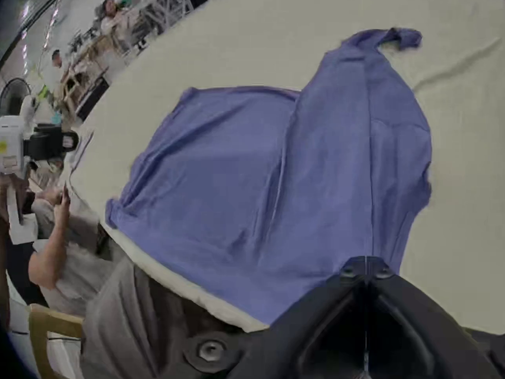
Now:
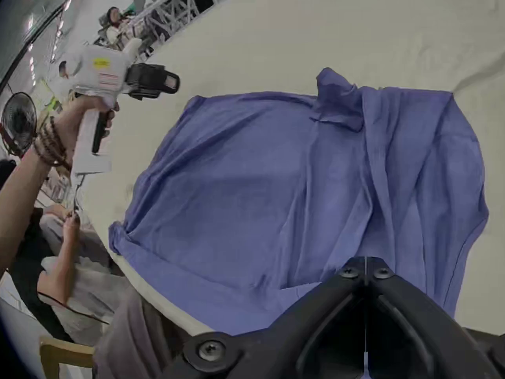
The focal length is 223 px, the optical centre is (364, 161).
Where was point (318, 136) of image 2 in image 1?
[294, 123]
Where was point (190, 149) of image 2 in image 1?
[184, 133]
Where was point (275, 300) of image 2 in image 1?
[249, 254]
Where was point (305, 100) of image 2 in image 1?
[288, 94]
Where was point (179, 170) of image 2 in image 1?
[174, 151]
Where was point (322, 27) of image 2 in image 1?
[307, 28]
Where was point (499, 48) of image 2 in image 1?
[468, 51]
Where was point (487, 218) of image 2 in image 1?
[429, 195]
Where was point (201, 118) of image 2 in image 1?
[194, 107]
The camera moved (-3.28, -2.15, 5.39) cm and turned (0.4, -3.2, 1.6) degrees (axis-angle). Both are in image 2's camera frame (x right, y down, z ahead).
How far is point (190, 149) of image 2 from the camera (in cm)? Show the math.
Match in image 1: (184, 133)
Lens distortion: too large to triangulate
Depth ≈ 30.2 cm
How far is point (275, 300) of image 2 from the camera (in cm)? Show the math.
Match in image 1: (249, 254)
Lens distortion: too large to triangulate
Depth ≈ 18.7 cm
